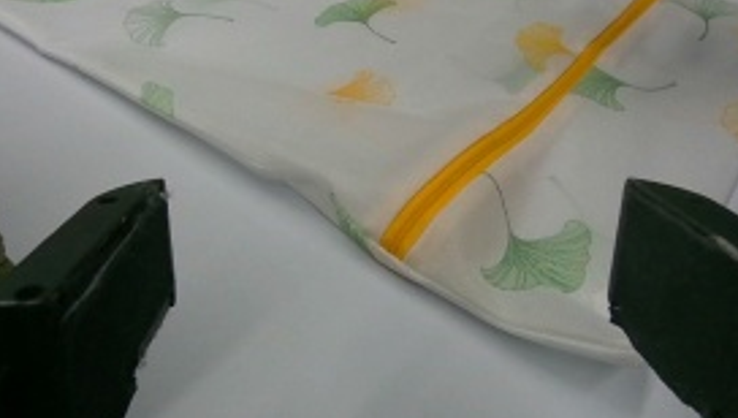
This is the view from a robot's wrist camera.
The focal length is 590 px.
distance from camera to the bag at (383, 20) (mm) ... 377
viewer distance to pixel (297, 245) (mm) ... 228
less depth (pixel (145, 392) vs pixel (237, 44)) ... pixel (145, 392)
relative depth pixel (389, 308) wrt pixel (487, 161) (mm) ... -61
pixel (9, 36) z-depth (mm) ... 321
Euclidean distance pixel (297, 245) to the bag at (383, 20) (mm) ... 205
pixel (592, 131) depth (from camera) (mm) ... 297
